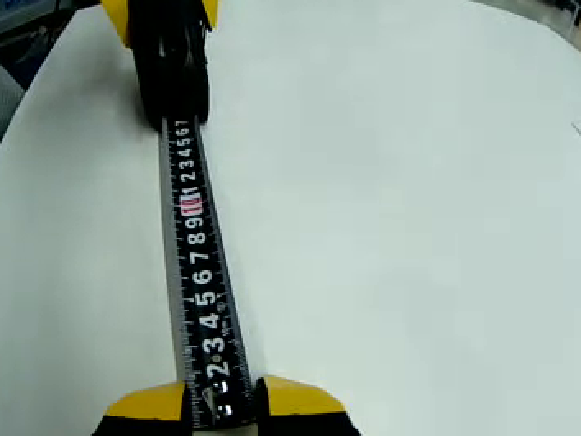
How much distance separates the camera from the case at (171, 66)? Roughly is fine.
approx. 181 mm
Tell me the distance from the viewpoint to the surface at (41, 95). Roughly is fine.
approx. 243 mm
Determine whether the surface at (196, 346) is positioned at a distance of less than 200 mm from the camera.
yes
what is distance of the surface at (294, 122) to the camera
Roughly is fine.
approx. 228 mm
